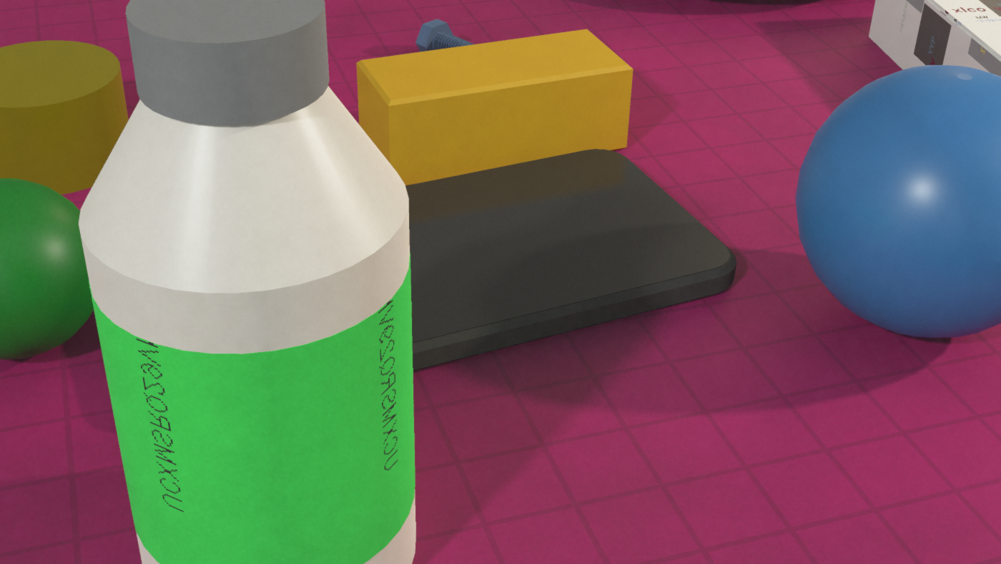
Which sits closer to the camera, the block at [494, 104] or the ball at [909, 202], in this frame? The ball is closer.
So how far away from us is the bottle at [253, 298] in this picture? Around 7.6 inches.
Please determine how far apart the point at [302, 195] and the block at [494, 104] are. 7.5 inches or so.
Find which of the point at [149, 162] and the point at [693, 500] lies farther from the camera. The point at [693, 500] is the more distant one.
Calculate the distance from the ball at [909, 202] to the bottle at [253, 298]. 6.3 inches
